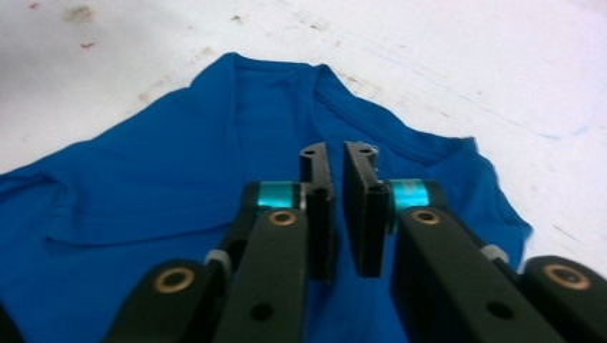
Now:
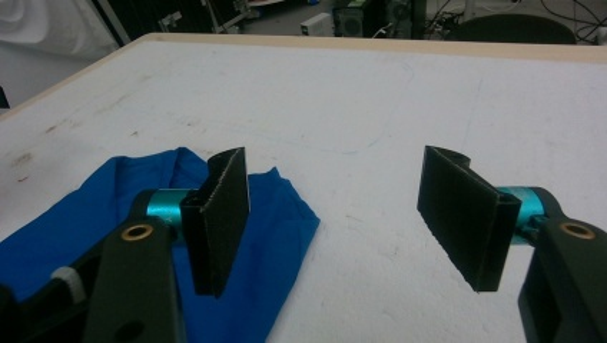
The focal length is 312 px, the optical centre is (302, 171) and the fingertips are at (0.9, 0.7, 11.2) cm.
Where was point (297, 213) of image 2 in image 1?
[496, 209]
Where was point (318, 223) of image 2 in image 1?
[529, 233]
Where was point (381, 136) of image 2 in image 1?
[591, 124]
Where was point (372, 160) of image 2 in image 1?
[582, 157]
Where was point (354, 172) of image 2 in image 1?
[558, 166]
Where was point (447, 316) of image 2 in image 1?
out of view
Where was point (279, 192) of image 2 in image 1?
[486, 177]
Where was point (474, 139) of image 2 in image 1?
out of view
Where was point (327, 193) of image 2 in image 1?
[525, 187]
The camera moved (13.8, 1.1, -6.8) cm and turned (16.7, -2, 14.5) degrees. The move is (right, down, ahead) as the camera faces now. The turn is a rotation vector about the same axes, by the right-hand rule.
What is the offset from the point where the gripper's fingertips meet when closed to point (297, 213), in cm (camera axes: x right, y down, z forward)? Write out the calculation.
In image 1: (496, 209)
Lens distortion: small
Corrected for the turn = (496, 209) rotated by (-16.7, 2, -14.5) degrees = (539, 251)
Disparity in x = 539 - 297 = 242 px
Pixels from centre = 539 - 302 = 237 px
Depth = (focal length · move right - pixels from centre · move ahead) / disparity = (312 · 13.8 - 237 · (-6.8)) / 242 = (4305.6 - (-1611.6)) / 242 = 5917.2 / 242 = 24.5 cm
Right of the camera = (x - centre x) · depth / focal length = (297 - 302) · 24.5 / 312 = -0.4 cm
Down from the camera = (y - centre y) · depth / focal length = (213 - 171) · 24.5 / 312 = 3.3 cm
Offset = (right, down, depth) - fingertips = (-0.4, 3.3, 24.5) - (0.9, 0.7, 11.2) = (-1.3, 2.6, 13.3) cm
Between the fingers? no
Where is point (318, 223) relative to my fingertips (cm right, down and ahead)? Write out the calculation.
In image 1: (529, 233)
Lens distortion: small
Corrected for the turn = (529, 233) rotated by (-16.7, 2, -14.5) degrees = (587, 268)
Disparity in x = 587 - 318 = 269 px
Pixels from centre = 587 - 302 = 285 px
Depth = (focal length · move right - pixels from centre · move ahead) / disparity = (312 · 13.8 - 285 · (-6.8)) / 269 = (4305.6 - (-1938)) / 269 = 6243.6 / 269 = 23.2 cm
Right of the camera = (x - centre x) · depth / focal length = (318 - 302) · 23.2 / 312 = 1.2 cm
Down from the camera = (y - centre y) · depth / focal length = (223 - 171) · 23.2 / 312 = 3.9 cm
Offset = (right, down, depth) - fingertips = (1.2, 3.9, 23.2) - (0.9, 0.7, 11.2) = (0.3, 3.2, 12.0) cm
Between the fingers? no
